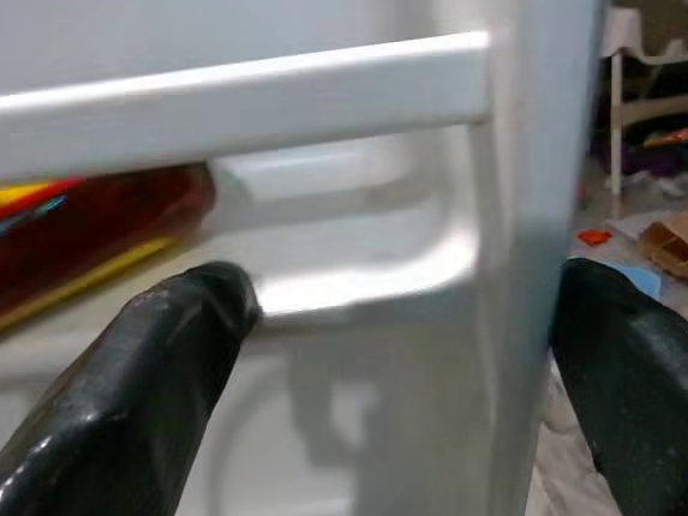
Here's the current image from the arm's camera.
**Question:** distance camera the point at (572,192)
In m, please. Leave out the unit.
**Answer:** 0.077

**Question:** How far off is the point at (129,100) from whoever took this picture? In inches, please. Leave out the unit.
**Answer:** 2.9

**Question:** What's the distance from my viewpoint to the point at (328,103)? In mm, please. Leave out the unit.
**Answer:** 74

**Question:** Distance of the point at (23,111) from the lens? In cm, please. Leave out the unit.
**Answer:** 7.5

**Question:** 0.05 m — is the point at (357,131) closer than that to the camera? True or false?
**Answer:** false

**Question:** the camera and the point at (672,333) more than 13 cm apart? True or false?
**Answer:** false

